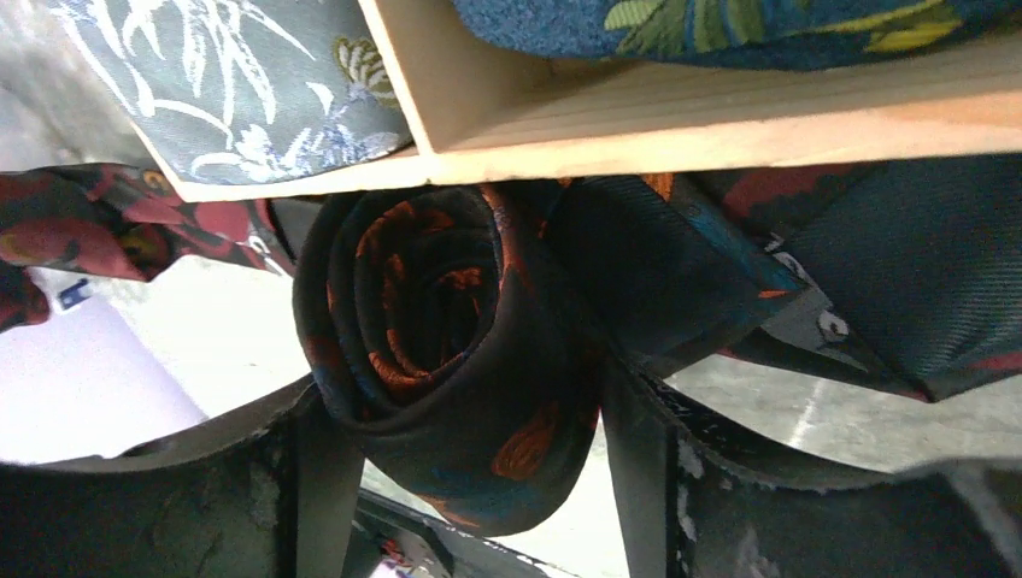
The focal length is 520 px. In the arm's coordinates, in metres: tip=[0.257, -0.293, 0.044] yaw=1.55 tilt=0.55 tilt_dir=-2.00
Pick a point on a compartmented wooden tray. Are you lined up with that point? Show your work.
Compartmented wooden tray: at (516, 114)
Where the gripper would land: (538, 293)
Error right in the image ≈ 0.009 m (measured in the arm's xy plane; from this camera angle, the point appears left of the landing spot)
Error up in the image ≈ 0.071 m
Image right, in the arm's axes = (cos(yaw), sin(yaw)) = (cos(1.55), sin(1.55)) = (0.021, 1.000)
Image up, in the arm's axes = (-sin(yaw), cos(yaw)) = (-1.000, 0.021)
Move = error right * image right + error up * image up = 0.009 * (0.021, 1.000) + 0.071 * (-1.000, 0.021) = (-0.071, 0.010) m
Target = tip + move = (0.257, -0.293) + (-0.071, 0.010) = (0.186, -0.283) m
Distance to move = sqrt((-0.071)^2 + 0.010^2) = 0.072 m
Lined up (within 0.02 m)? 0.072 >= 0.02, so no
